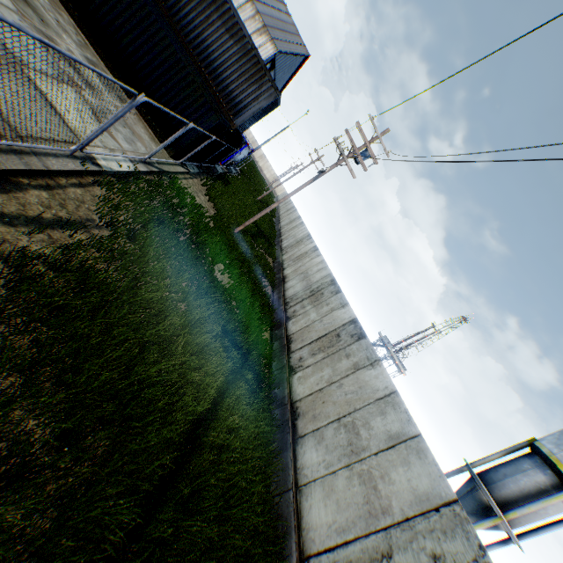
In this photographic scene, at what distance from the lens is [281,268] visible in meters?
20.3

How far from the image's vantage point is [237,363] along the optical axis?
7871mm

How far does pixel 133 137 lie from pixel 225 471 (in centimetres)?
1107

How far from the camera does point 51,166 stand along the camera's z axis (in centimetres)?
570

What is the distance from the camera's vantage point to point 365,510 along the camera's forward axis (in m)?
5.11

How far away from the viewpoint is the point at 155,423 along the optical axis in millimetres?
4309

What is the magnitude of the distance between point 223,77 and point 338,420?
52.2ft

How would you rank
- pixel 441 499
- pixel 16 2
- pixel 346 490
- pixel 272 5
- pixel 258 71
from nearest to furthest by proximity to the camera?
pixel 441 499
pixel 346 490
pixel 16 2
pixel 258 71
pixel 272 5

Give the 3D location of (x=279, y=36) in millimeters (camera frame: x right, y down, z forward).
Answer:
(-281, -31250, 35906)

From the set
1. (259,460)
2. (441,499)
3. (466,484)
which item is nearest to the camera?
(441,499)

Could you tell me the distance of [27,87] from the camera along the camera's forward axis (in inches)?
250

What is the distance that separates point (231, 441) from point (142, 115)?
13.5m

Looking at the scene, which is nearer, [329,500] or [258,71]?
[329,500]

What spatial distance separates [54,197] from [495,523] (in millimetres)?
27516

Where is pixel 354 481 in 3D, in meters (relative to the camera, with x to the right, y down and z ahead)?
(1.47, 3.99, 5.62)

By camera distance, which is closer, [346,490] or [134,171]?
[346,490]

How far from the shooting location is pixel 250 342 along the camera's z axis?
969 centimetres

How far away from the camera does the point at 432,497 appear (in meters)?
4.73

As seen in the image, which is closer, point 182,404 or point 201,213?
point 182,404

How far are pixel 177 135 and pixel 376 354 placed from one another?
9.66 m

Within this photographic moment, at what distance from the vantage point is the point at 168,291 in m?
7.29

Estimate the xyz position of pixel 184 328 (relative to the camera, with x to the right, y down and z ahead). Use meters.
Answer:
(-2.32, 1.12, 6.71)

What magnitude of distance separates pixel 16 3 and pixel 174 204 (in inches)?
257
